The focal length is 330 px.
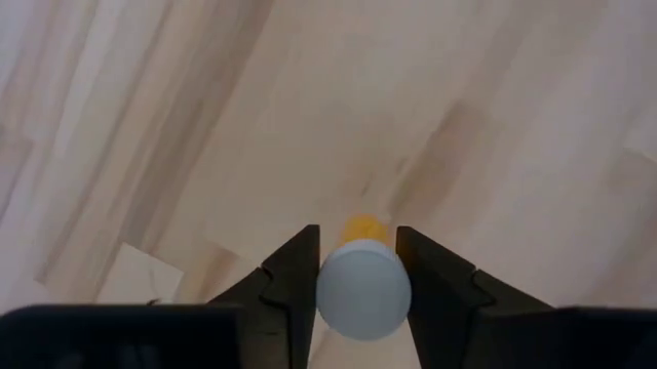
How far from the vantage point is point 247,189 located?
190 mm

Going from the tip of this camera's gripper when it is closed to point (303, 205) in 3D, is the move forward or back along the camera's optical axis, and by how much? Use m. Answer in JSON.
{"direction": "forward", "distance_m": 0.082}

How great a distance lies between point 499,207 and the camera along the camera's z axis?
18.9 centimetres

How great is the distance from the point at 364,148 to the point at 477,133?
63mm

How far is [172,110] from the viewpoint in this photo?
184 millimetres

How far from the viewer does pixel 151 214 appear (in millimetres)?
194

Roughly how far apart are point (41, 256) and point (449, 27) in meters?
0.271

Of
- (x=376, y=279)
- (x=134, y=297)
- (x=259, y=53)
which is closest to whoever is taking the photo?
(x=376, y=279)

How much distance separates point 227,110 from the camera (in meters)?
0.184

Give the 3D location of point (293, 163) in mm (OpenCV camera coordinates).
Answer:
(-21, -14, 188)

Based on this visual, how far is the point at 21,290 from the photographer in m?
0.204

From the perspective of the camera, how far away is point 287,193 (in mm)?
190

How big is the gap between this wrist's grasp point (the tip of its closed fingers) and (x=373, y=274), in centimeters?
2.2

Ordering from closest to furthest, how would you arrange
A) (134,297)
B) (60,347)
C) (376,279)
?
(60,347)
(376,279)
(134,297)

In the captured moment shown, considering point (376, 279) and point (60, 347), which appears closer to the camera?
point (60, 347)

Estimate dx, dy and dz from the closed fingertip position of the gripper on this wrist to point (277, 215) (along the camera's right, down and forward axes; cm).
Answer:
(-4.1, -0.3, 8.3)

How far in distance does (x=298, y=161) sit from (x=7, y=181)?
0.562 feet

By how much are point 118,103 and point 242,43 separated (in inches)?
3.05

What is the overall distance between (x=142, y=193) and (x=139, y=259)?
0.041 metres

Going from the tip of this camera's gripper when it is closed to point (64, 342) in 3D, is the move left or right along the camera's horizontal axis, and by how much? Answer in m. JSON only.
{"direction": "left", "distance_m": 0.038}

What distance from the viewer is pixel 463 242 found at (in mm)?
193

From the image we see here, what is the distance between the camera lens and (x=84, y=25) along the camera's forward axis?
178mm

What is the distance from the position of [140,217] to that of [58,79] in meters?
0.088

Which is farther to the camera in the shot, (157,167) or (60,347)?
(157,167)

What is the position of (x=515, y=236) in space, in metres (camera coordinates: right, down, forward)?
(0.107, 0.028, 0.191)

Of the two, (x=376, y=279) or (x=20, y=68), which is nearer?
(x=376, y=279)

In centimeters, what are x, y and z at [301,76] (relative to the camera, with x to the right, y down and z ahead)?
(-1.6, -6.1, 18.0)
